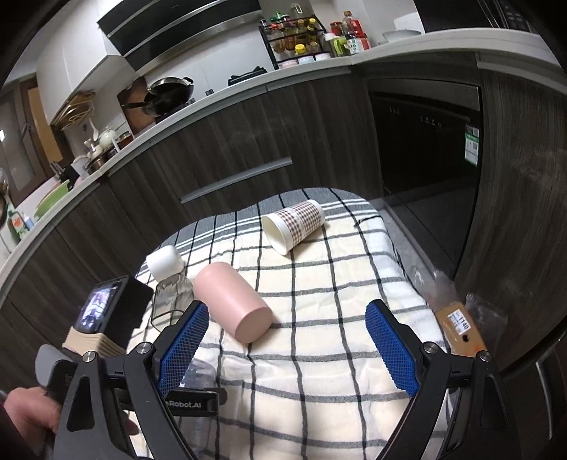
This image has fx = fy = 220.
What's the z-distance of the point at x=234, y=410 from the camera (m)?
0.191
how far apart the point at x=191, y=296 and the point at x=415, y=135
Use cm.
71.9
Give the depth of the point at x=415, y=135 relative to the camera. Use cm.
52.2
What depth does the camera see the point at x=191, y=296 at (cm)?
33.3
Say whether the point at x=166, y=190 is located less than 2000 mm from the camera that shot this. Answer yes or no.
Yes
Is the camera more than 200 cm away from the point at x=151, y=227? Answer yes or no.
No
